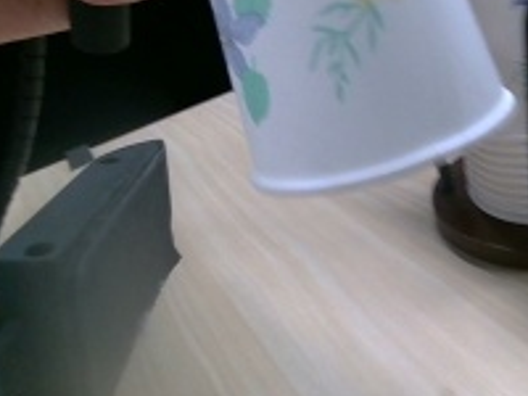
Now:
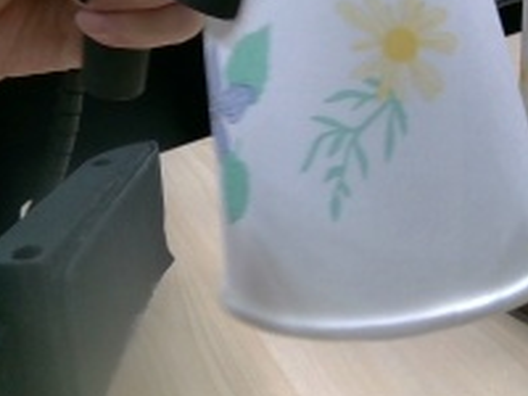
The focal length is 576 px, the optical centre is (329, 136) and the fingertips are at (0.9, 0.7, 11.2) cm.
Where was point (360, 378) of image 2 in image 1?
[323, 330]
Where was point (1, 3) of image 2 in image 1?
out of view
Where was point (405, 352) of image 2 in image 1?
[363, 301]
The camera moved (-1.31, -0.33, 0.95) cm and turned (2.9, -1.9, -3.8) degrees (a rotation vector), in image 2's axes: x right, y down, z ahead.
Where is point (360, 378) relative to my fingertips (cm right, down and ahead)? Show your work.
In image 1: (323, 330)
Lens distortion: small
With the camera's turn undone = (323, 330) rotated by (-2.9, 1.9, 3.8) degrees = (328, 363)
Parallax in x = 328 − 360 = -32 px
Pixels from centre = 328 − 329 = -1 px
Depth = (focal length × move right − pixels from centre × move ahead) / parallax = (576 × (-1.31) − (-1) × 0.95) / (-32) = (-754.56 − (-0.95)) / (-32) = -753.61 / (-32) = 23.6 cm
Right of the camera = (x − centre x) × depth / focal length = (360 − 329) × 23.6 / 576 = 1.3 cm
Down from the camera = (y − centre y) × depth / focal length = (378 − 136) × 23.6 / 576 = 9.9 cm
From the fingertips = (right, down, depth) − fingertips = (1.3, 9.9, 23.6) − (0.9, 0.7, 11.2) = (0.4, 9.2, 12.4) cm
Between the fingers? no
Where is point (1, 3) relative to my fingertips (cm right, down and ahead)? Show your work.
In image 1: out of view, so can't triangulate
Depth ≈ 20.9 cm
Right of the camera = (x − centre x) × depth / focal length = (1 − 329) × 20.9 / 576 = -11.9 cm
Down from the camera = (y − centre y) × depth / focal length = (3 − 136) × 20.9 / 576 = -4.8 cm
From the fingertips = (right, down, depth) − fingertips = (-11.9, -4.8, 20.9) − (0.9, 0.7, 11.2) = (-12.8, -5.5, 9.7) cm
Between the fingers? no
